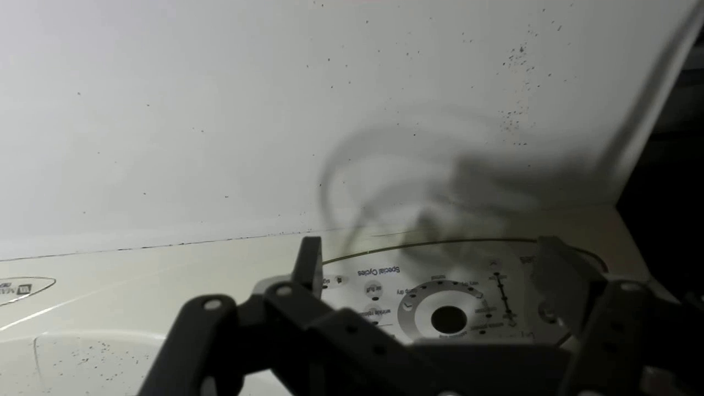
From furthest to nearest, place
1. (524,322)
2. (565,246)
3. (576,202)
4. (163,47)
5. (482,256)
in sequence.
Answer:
(576,202)
(482,256)
(524,322)
(163,47)
(565,246)

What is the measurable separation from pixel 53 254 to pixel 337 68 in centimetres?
31.0

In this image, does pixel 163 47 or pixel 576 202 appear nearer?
pixel 163 47

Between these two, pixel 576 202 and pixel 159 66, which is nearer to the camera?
pixel 159 66

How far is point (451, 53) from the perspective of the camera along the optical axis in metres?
0.329

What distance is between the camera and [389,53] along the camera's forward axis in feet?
1.051

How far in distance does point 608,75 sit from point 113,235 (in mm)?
474

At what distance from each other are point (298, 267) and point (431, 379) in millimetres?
66

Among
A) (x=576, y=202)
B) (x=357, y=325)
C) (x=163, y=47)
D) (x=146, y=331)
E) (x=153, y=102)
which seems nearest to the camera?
(x=357, y=325)

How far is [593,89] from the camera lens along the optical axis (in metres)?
0.372

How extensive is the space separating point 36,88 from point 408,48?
0.281 m

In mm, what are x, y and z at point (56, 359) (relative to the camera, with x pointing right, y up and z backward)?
(-261, -140, -355)

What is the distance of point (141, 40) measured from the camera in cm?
28.9

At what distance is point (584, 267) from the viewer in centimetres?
12.9

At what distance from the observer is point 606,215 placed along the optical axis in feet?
1.476

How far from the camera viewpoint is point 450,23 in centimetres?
31.6

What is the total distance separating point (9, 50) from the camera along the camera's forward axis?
28.1 cm

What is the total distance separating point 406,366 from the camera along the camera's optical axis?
0.257 ft

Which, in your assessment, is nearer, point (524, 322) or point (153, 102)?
point (153, 102)

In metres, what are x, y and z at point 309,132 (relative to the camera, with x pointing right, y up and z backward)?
(-0.038, 0.059, -0.347)

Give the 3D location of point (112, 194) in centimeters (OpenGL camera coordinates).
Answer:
(-20.9, 0.5, -35.0)

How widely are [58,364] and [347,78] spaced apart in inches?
14.04

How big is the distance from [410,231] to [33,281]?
1.147 feet
